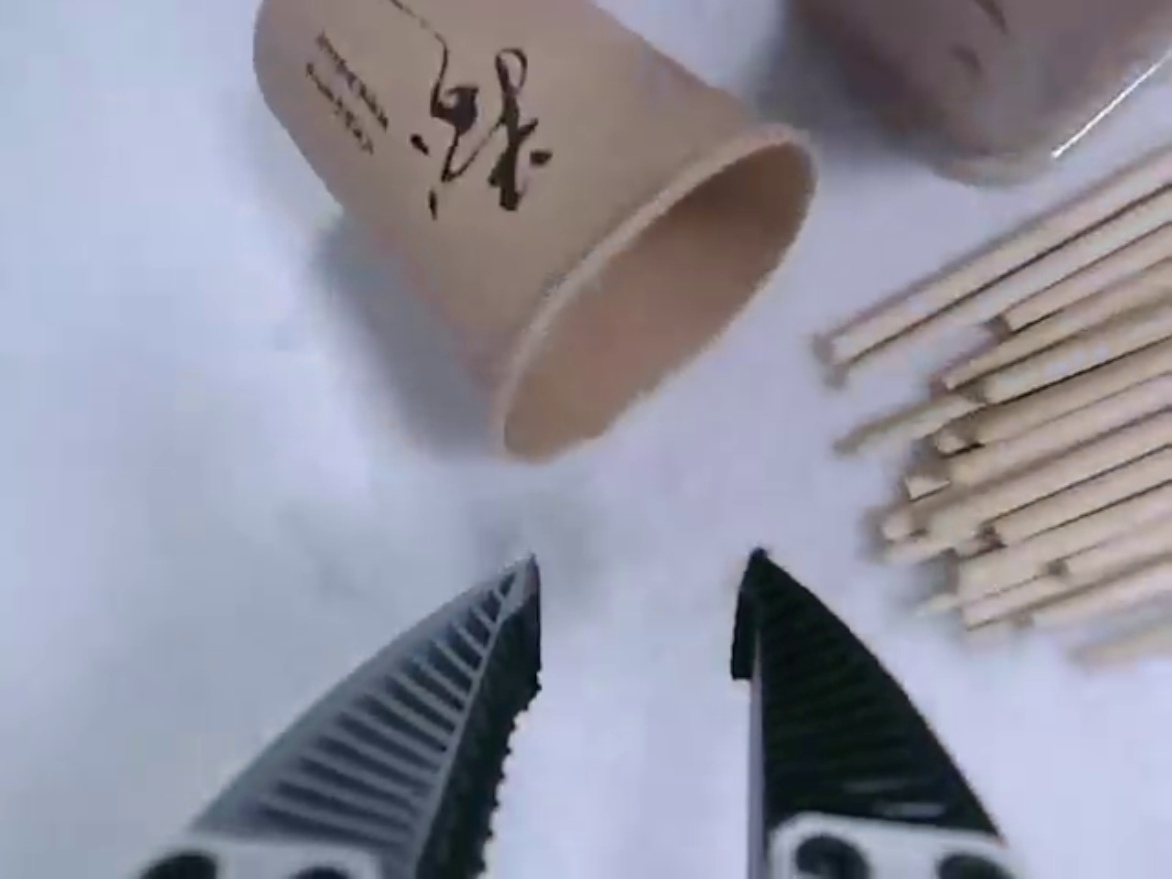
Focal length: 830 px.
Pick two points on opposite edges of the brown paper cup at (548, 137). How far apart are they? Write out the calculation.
True size: about 5.3 cm
Opposite edges: (388, 247), (668, 56)
Size in the image = sqrt((668 - 388)^2 + (247 - 56)^2) = 339 px
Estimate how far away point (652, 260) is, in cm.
17.4
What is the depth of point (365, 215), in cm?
13.9
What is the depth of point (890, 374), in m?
0.17
